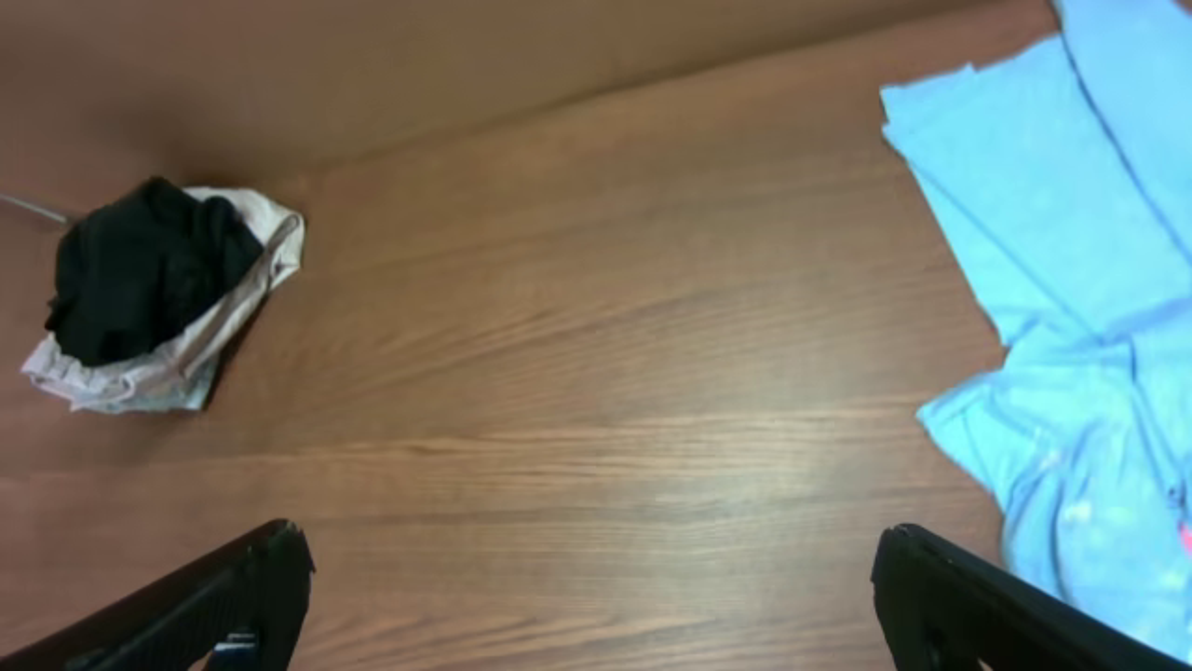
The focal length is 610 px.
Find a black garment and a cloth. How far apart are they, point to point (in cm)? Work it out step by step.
Black garment: at (159, 252), depth: about 64.3 cm
Cloth: at (1040, 138), depth: about 51.8 cm
Difference in the image plane: about 85.7 cm
Depth difference = 64.3 - 51.8 = 12.5 cm
Straight-line distance = sqrt(difference in the image plane^2 + depth difference^2) = sqrt(85.7^2 + 12.5^2) = 86.6 cm
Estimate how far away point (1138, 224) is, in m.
0.472
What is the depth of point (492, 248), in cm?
66.3
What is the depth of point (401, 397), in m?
0.636
